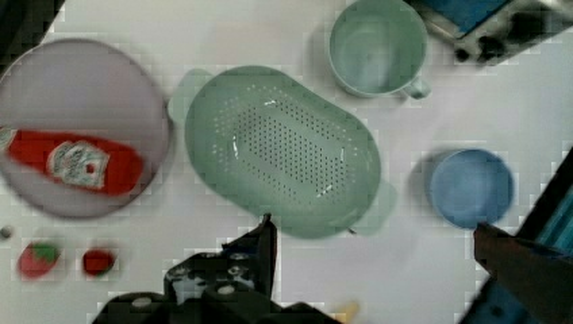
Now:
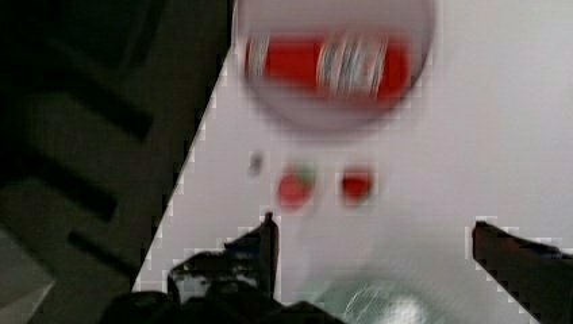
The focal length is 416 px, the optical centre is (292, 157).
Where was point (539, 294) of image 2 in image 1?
on the gripper
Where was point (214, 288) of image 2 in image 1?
on the gripper
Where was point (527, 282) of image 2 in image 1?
on the gripper
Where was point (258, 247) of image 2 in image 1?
on the gripper
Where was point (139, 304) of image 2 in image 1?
on the gripper
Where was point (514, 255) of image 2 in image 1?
on the gripper
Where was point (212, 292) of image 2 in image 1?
on the gripper
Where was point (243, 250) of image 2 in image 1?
on the gripper
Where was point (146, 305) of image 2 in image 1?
on the gripper
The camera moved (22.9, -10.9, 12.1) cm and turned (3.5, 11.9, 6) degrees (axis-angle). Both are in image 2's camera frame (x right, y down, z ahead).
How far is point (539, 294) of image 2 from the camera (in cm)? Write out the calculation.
Same point in image 1: it moves with the camera, so can't triangulate
Depth by eye ≈ 12.8 cm
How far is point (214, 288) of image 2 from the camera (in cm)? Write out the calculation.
Same point in image 1: it moves with the camera, so can't triangulate
Depth by eye ≈ 10.3 cm
